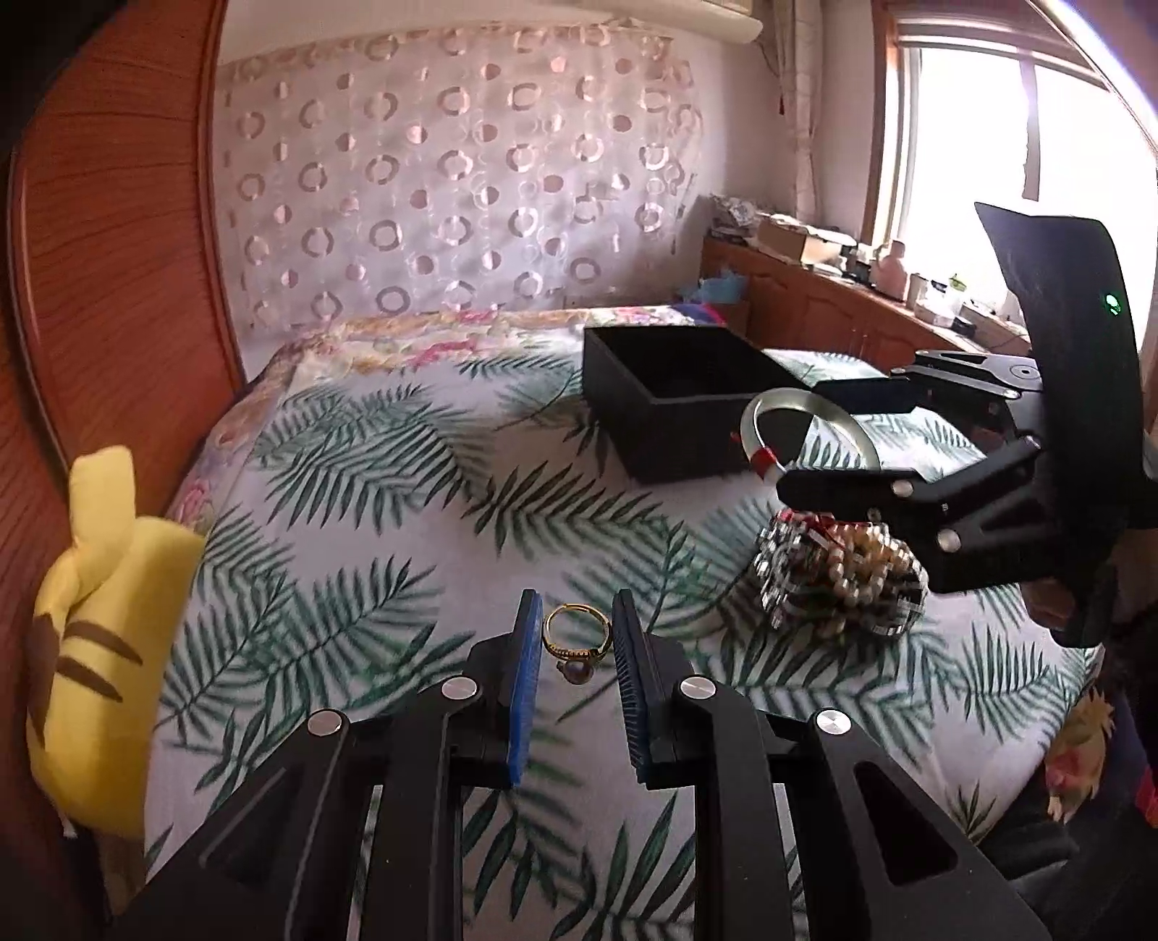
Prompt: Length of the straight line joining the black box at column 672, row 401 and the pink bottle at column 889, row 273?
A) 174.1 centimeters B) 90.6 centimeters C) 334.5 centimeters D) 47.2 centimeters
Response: A

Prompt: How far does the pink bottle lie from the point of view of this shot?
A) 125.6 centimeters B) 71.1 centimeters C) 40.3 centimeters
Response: A

